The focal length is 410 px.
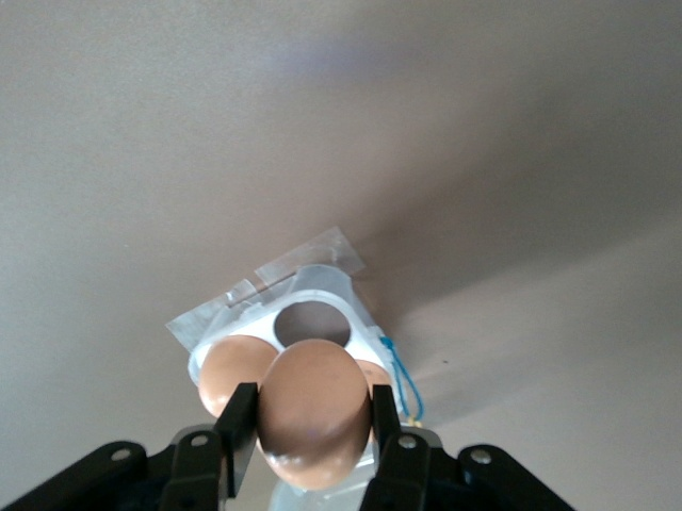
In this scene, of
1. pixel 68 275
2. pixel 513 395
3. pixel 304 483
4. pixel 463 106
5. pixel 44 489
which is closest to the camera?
pixel 44 489

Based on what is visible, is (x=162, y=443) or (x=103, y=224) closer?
(x=103, y=224)

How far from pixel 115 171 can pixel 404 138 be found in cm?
15.1

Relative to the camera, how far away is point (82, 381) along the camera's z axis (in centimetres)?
28.6

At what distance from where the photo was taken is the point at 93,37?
0.19 metres

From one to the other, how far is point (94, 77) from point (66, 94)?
1.8cm

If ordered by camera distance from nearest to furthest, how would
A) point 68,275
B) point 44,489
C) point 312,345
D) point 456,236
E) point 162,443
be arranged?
1. point 44,489
2. point 312,345
3. point 456,236
4. point 68,275
5. point 162,443

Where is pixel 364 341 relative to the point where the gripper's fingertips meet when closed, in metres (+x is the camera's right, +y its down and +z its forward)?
(0.022, -0.015, 0.058)

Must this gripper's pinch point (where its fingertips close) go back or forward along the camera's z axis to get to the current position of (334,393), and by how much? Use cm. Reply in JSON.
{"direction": "back", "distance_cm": 1.9}

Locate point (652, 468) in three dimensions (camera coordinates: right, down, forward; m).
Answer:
(0.228, 0.157, 0.302)

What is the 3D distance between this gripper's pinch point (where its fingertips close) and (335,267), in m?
0.09

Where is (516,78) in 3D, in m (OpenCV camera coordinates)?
(0.079, -0.082, 0.188)

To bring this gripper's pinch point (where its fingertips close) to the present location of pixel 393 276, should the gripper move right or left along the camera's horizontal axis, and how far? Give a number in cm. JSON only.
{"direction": "right", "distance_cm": 4.0}

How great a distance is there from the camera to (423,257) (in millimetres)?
232

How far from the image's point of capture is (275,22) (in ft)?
0.59

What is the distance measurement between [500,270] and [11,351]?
322 mm

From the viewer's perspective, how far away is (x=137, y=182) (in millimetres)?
218

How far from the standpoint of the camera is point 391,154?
0.677ft

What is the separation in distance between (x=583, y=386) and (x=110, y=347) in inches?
12.36

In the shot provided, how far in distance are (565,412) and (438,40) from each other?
251mm

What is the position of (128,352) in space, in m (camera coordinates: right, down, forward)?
(-0.143, 0.064, 0.272)

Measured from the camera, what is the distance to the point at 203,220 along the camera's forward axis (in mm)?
227

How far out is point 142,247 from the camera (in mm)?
236

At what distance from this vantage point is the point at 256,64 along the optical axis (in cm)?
19.0

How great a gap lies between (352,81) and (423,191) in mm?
65

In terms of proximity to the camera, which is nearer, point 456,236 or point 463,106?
point 463,106
